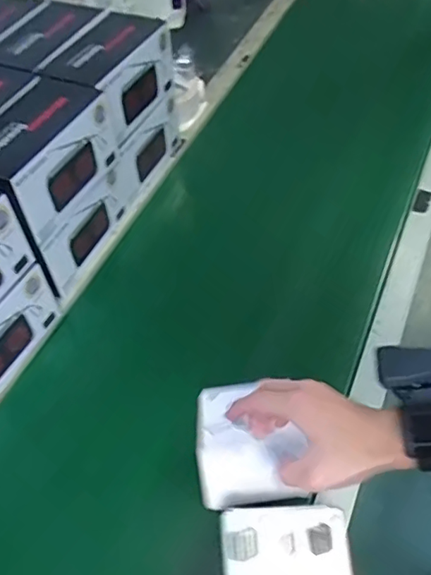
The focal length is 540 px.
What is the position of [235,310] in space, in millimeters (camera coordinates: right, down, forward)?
(46, 54, 1258)

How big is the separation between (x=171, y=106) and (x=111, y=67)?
0.583 ft

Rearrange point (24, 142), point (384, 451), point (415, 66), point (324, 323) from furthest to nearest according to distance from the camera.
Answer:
1. point (415, 66)
2. point (324, 323)
3. point (24, 142)
4. point (384, 451)

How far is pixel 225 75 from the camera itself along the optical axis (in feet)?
3.66

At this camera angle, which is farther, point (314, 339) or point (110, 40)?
point (314, 339)

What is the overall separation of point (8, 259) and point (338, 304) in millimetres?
728

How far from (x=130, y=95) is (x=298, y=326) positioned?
2.073ft

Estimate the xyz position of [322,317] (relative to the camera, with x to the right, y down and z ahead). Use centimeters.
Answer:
(23.2, 6.6, 117.8)

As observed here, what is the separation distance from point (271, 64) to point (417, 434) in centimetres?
142.8

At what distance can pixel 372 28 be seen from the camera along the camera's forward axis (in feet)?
4.50

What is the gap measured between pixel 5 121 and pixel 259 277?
2.196ft

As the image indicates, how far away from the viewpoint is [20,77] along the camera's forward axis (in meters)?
0.73

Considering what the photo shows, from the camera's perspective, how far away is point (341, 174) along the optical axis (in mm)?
1769

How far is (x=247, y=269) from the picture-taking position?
1.22 m

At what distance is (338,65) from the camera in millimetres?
1513

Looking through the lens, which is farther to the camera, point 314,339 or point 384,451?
point 314,339

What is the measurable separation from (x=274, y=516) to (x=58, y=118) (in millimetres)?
527

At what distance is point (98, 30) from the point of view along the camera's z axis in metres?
0.79

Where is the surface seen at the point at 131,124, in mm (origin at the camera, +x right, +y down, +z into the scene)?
(-122, -235, 809)

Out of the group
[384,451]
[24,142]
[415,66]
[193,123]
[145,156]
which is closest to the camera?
[384,451]

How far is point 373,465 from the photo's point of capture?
0.37m

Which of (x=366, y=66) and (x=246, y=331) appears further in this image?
(x=366, y=66)

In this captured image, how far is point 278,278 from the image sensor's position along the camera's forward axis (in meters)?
1.20
